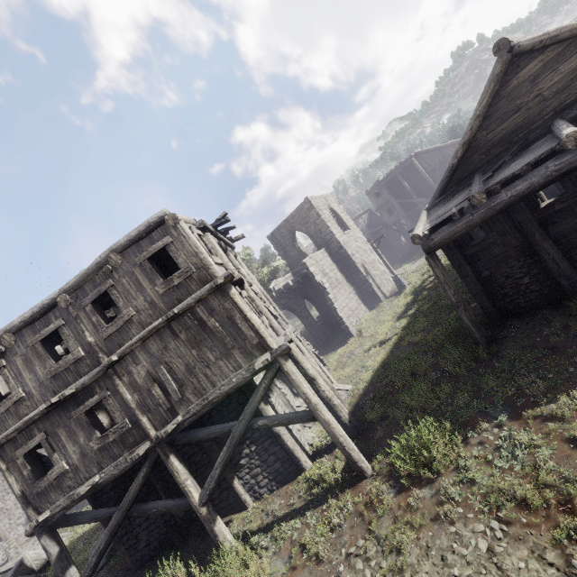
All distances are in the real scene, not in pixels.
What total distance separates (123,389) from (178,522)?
600cm

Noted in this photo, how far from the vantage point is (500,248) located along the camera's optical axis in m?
10.7

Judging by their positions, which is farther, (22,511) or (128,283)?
(22,511)

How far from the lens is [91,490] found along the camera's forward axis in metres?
8.93

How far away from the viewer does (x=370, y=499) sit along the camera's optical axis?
25.3 ft

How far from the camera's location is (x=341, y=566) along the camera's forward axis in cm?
638

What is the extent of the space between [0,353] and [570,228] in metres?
18.8

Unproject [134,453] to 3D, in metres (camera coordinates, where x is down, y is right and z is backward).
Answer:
(4.85, -4.50, -8.45)

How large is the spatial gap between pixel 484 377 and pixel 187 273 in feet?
32.4

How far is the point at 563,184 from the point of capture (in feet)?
29.5

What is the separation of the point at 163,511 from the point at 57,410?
4.65 meters

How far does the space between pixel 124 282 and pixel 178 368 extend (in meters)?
3.26

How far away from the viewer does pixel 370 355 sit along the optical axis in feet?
57.0

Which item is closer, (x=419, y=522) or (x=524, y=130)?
(x=419, y=522)

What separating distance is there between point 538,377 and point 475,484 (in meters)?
3.59

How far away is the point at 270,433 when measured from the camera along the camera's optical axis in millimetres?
11008

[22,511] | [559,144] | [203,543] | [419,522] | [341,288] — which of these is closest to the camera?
[419,522]

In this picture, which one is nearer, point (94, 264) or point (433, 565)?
point (433, 565)

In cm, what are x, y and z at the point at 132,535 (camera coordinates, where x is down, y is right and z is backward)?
(946, -595, -1103)

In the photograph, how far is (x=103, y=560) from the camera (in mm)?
13203

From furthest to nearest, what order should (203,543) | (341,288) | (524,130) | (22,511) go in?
(22,511)
(341,288)
(203,543)
(524,130)

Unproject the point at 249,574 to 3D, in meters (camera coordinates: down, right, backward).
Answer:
(7.88, -1.08, -7.94)

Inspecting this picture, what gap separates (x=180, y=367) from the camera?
905 cm
